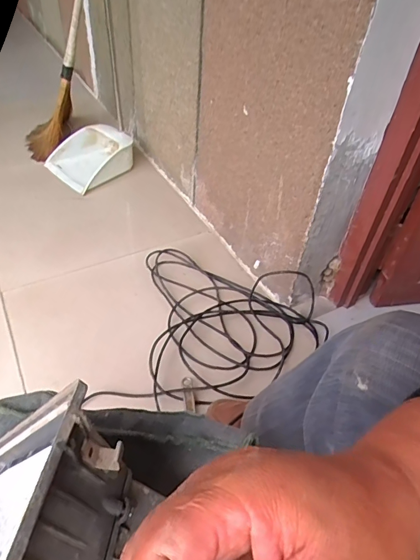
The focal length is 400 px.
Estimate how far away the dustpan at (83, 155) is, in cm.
138.2
